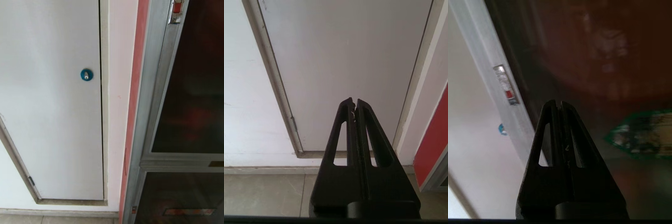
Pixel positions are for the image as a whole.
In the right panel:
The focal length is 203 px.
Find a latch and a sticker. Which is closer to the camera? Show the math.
Latch: at (506, 84), depth ≈ 40.3 cm
Sticker: at (671, 134), depth ≈ 34.3 cm
Compare the depths: 34.3 < 40.3
Answer: sticker
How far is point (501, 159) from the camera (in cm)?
87.6
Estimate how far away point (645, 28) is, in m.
0.30
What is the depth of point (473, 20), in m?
0.36
